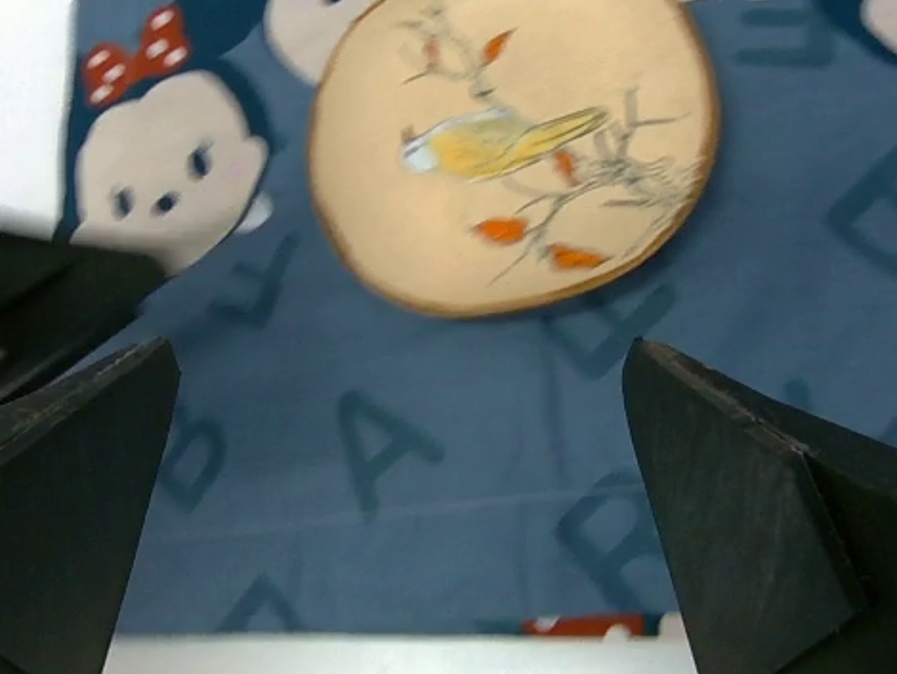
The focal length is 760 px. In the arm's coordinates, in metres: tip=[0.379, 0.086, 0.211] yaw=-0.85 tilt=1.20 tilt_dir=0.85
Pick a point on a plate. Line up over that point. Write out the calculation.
Plate: pixel (512, 138)
Going straight down, the gripper lands at: (555, 434)
Offset right in the picture ≈ -0.011 m
Offset up in the picture ≈ 0.142 m
Picture right, in the arm's axes = (cos(yaw), sin(yaw)) = (cos(-0.85), sin(-0.85)) = (0.660, -0.751)
Picture up, in the arm's axes = (-sin(yaw), cos(yaw)) = (0.751, 0.660)
Move = offset right × picture right + offset up × picture up = -0.011 × (0.660, -0.751) + 0.142 × (0.751, 0.660) = (0.099, 0.102) m
Goal = tip + move = (0.379, 0.086) + (0.099, 0.102) = (0.478, 0.188) m
Length of the move = √(0.099² + 0.102²) = 0.142 m
Lined up before the move (within 0.02 m)? 0.142 ≥ 0.02, so no
